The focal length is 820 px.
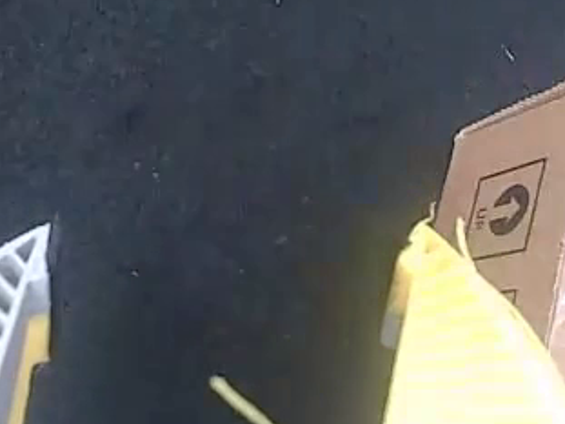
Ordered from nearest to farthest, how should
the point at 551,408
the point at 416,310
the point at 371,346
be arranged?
the point at 551,408, the point at 416,310, the point at 371,346

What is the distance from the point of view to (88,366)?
17.6 centimetres

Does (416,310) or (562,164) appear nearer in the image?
(416,310)

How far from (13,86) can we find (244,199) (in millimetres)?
60

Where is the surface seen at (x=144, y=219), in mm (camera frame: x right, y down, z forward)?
(-31, 2, 187)

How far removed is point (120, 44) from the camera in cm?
19.3

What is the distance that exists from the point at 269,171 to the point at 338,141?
22 millimetres

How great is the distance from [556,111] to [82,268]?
10.7cm

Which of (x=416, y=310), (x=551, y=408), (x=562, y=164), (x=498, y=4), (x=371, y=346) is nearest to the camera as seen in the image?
(x=551, y=408)

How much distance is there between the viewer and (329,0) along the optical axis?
0.725 feet

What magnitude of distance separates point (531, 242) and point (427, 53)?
8.1 cm

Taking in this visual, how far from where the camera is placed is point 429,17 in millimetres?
234

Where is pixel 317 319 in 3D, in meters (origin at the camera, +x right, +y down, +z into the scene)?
(0.008, 0.025, 0.201)

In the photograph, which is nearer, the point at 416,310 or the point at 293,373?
the point at 416,310

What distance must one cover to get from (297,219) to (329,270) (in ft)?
0.047

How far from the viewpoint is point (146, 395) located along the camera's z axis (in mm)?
180

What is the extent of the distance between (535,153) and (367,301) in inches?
2.06

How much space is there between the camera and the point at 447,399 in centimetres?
10.2

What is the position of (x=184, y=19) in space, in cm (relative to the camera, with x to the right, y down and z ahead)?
(-2.4, -4.8, 20.1)

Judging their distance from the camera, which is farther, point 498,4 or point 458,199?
point 498,4

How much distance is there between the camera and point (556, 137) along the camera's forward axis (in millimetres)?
181

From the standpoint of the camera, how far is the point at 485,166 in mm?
198

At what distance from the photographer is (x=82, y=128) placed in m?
0.185
